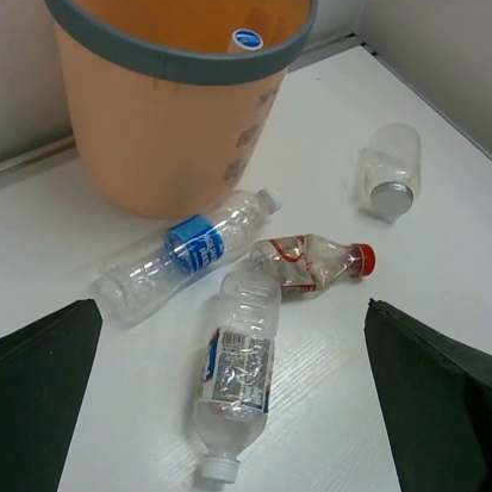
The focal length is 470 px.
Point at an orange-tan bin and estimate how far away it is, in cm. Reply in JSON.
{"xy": [168, 109], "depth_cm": 38.7}
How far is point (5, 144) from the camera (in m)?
0.566
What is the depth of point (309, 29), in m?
0.395
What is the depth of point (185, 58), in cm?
34.1
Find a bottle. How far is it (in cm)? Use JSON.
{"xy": [235, 390], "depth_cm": 41.1}
